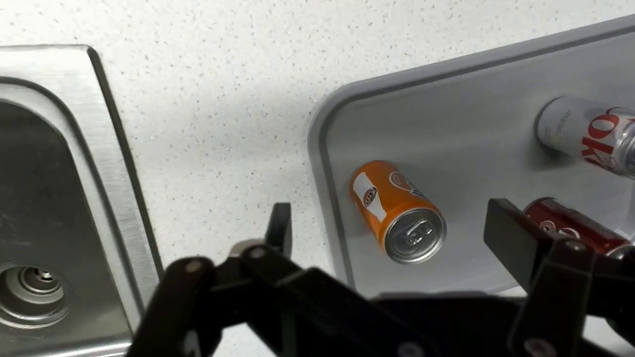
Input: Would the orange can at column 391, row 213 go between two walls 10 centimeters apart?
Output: yes
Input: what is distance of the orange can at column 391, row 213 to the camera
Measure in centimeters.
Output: 29.0 centimeters
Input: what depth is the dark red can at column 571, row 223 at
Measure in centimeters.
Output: 38.7 centimeters
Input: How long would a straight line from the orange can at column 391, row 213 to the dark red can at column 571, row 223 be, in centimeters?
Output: 23.4 centimeters
